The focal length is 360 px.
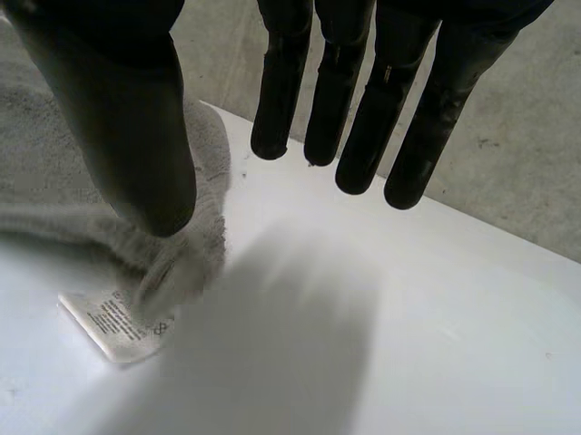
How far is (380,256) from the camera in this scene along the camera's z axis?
297mm

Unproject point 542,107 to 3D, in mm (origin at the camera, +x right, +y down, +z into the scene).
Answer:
(346, -146, 480)

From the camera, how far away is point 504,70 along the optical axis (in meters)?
0.480

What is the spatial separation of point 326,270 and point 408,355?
77mm

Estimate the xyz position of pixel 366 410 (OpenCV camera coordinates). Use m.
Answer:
(0.035, 0.087, 0.157)

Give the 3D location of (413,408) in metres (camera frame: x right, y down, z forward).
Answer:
(0.059, 0.091, 0.166)

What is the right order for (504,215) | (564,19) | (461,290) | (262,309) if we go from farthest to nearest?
(504,215) > (564,19) > (461,290) > (262,309)

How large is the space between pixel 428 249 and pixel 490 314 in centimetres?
9.1

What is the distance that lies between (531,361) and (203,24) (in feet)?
2.035

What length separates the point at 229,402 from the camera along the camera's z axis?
0.139 metres

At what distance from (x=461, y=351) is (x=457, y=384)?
0.032 m

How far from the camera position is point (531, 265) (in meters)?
0.428

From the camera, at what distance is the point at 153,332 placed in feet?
0.516

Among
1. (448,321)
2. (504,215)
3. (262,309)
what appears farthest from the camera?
(504,215)

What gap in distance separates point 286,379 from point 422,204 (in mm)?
409

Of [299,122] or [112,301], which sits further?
[299,122]

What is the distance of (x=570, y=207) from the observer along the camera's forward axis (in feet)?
1.664

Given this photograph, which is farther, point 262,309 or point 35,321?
point 262,309

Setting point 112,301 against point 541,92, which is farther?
point 541,92

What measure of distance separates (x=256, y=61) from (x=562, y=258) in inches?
21.75

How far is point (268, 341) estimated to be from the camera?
0.174 m

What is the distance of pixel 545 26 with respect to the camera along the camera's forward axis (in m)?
0.453

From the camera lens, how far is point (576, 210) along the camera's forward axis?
0.507 meters
